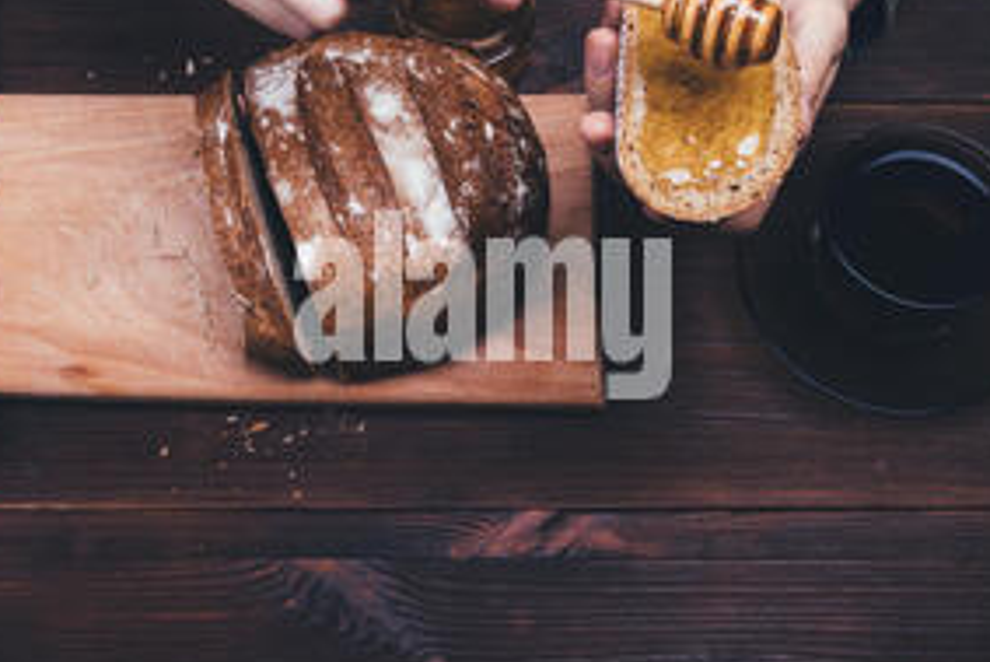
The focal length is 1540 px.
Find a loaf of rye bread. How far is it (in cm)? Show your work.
Position in the image: (362, 176)
Edges: (215, 229), (529, 117)
Span in pixels = √((529 - 215)² + (229 - 117)²) = 333 px
Real span ≈ 15.3 cm
Distance from the camera = focal length × real span / span in pixels = 1540 × 15.3 / 333 = 70.8 cm
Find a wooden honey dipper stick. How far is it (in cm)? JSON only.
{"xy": [687, 8], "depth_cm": 62.9}
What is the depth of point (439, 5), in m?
0.742
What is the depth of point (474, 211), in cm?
69.9
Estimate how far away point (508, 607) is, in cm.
78.1
